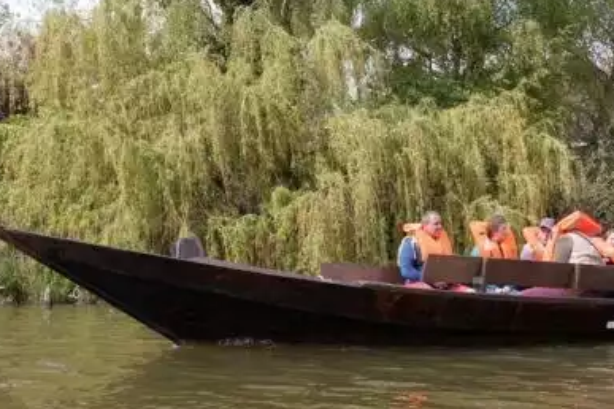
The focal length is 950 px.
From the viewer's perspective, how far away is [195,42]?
14.6 m

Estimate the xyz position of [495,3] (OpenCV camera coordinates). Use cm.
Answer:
(339, -359, 1721)

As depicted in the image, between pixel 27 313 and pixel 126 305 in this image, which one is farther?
pixel 27 313

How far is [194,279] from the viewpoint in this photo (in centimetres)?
817

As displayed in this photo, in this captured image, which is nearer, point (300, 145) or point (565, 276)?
point (565, 276)

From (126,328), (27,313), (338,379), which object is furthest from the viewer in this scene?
(27,313)

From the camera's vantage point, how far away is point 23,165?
1423 centimetres

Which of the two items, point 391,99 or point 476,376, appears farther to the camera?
point 391,99

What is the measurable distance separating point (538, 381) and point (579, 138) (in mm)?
13229

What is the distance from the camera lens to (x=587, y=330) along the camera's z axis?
360 inches

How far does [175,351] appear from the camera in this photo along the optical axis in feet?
27.8

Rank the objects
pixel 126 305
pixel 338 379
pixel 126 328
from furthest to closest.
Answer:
pixel 126 328
pixel 126 305
pixel 338 379

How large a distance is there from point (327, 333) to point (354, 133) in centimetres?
532

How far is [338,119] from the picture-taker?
13.6 meters

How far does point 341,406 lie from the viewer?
226 inches

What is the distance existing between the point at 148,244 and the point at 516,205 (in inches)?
210

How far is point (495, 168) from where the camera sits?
562 inches

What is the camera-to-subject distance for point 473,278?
30.7 ft

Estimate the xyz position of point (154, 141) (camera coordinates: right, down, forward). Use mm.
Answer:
(-2174, -886, 13876)

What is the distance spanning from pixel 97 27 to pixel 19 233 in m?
7.17

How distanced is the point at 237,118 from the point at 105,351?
556 cm

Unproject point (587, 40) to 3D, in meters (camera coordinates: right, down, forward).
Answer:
(6.03, -3.52, 20.43)

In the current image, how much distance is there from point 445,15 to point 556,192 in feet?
12.6
